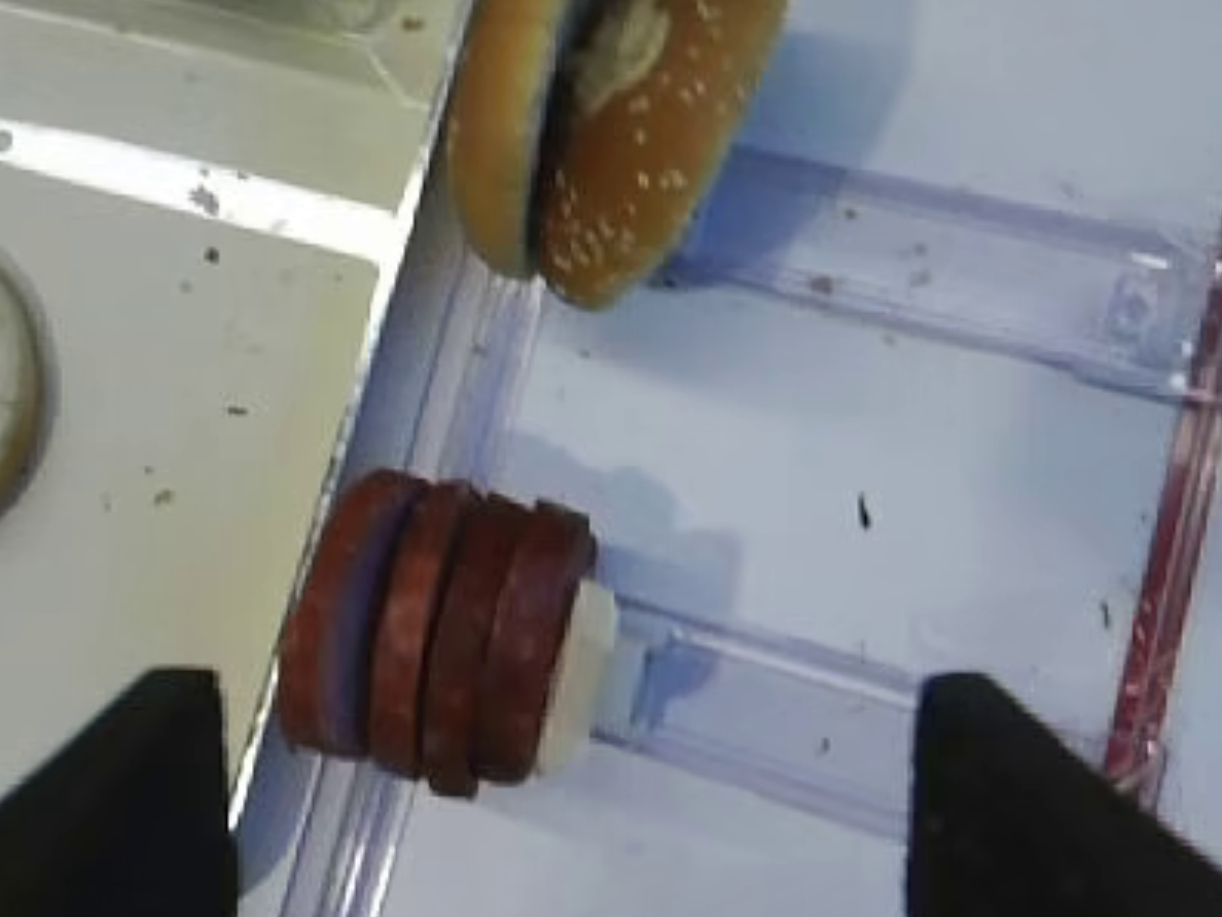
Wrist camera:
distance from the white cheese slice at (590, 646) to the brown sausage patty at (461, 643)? Looks like 2.8 cm.
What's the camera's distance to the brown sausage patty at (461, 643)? 31.4 cm or so.
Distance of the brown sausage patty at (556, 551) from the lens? Roughly 32.3 cm.
